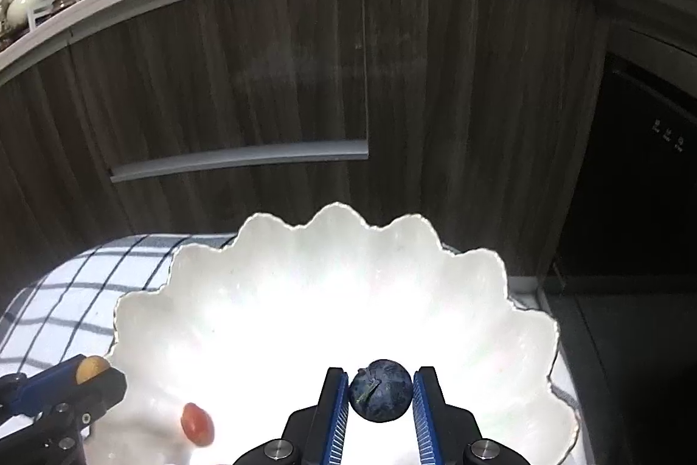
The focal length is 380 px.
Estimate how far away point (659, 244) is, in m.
0.404
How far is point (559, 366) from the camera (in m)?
0.253
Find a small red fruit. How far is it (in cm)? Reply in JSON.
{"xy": [196, 424], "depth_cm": 20.6}
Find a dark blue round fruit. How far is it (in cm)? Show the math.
Position in the image: (379, 391)
Edges: (381, 359), (381, 423)
Size in the image = 423 − 359 = 64 px
True size ≈ 2.1 cm
Distance = focal length × true size / size in the image = 380 × 2.1 / 64 = 12.5 cm
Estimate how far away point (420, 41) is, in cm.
51.1
